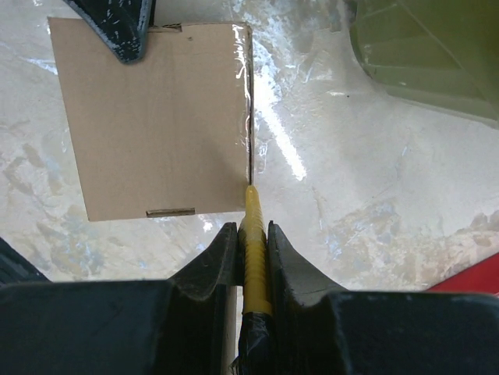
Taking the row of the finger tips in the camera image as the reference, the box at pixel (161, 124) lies above it.
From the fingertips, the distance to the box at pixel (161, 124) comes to 3.1 in.
